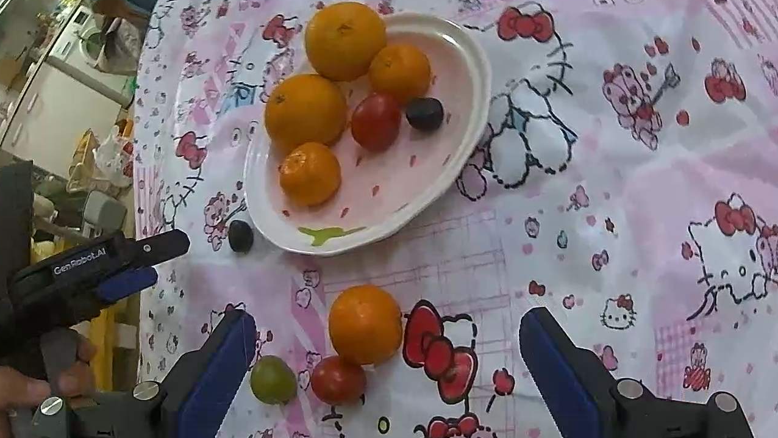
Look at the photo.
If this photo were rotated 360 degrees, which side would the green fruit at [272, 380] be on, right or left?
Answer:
left
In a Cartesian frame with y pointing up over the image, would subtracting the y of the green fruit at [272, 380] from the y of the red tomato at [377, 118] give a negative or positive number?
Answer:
positive
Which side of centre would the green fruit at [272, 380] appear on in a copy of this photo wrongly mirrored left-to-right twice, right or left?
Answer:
left
